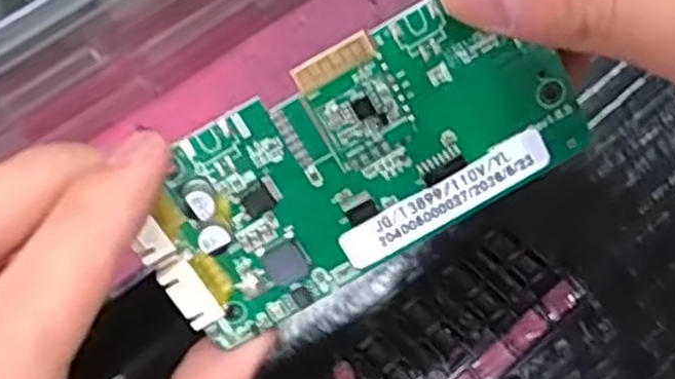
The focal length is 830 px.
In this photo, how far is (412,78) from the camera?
0.556ft

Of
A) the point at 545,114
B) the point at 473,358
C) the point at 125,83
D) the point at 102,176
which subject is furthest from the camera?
the point at 125,83

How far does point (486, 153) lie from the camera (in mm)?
179

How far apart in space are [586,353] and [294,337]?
0.096 meters

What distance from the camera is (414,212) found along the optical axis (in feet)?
0.595

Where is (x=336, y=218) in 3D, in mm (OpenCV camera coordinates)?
(0, 6, 178)

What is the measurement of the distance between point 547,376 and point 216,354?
12.9 centimetres

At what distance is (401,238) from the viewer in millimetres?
183

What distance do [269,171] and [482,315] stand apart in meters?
0.130

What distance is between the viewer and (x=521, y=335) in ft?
0.899

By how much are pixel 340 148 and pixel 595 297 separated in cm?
14.4

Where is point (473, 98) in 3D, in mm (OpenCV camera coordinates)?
(29, -19, 174)

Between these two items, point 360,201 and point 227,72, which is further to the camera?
point 227,72

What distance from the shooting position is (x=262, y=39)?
0.327 metres

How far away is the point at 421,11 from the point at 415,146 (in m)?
0.028

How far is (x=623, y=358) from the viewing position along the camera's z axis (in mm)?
270

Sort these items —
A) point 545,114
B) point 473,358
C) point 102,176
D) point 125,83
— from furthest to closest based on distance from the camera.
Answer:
point 125,83, point 473,358, point 545,114, point 102,176

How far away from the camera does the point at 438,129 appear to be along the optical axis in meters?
0.175

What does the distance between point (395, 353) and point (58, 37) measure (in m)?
0.155

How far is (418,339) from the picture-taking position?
0.273 metres

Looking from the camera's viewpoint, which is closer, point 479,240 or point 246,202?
point 246,202

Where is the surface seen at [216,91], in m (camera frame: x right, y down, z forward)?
(-0.046, -0.037, 0.318)

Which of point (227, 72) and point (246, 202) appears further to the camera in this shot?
point (227, 72)
